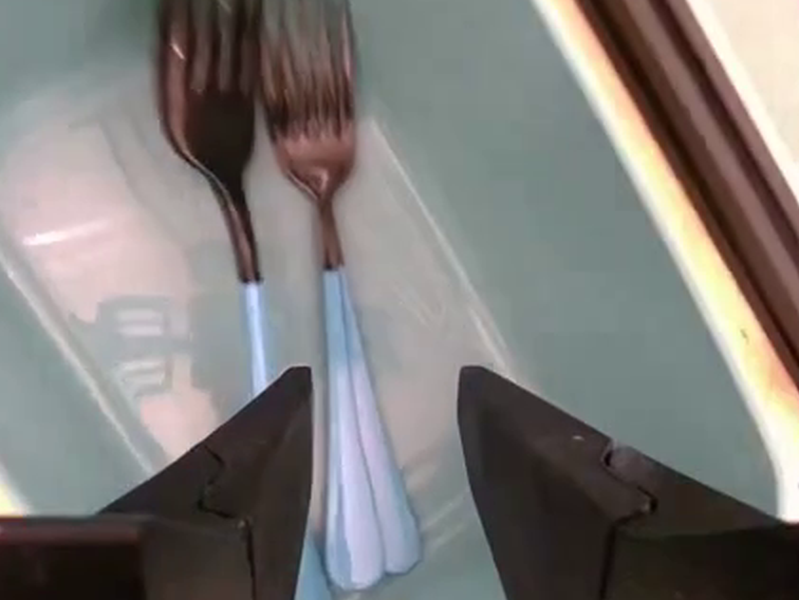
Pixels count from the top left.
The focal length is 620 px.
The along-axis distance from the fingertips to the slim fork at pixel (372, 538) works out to 46mm.
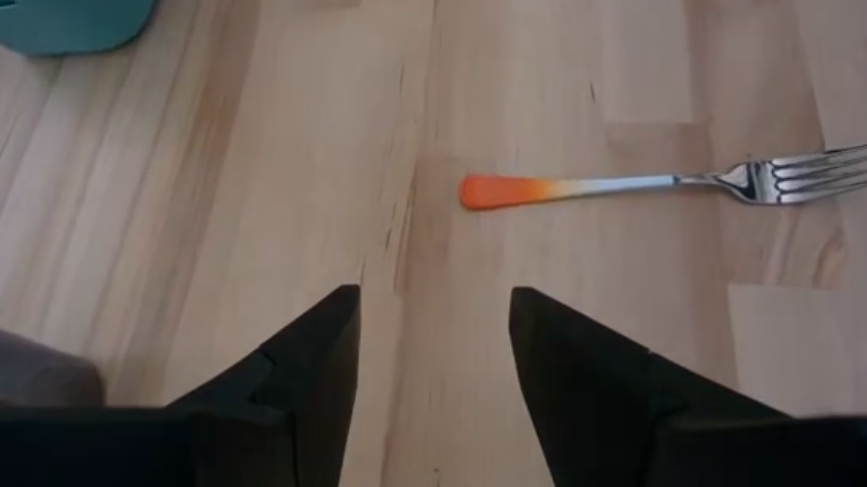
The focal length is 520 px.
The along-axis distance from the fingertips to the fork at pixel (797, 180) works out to 119mm.
